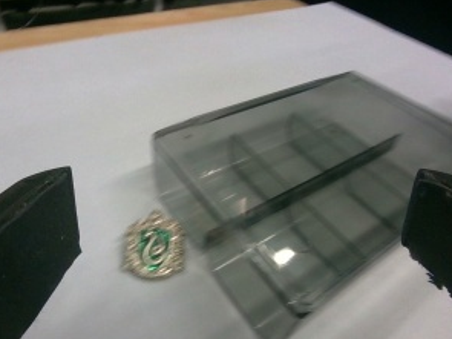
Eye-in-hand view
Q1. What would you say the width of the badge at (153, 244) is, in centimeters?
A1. Roughly 3.3 centimeters.

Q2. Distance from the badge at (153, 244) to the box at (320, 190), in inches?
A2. Roughly 4.7 inches.

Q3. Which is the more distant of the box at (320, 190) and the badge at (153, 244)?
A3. The box.

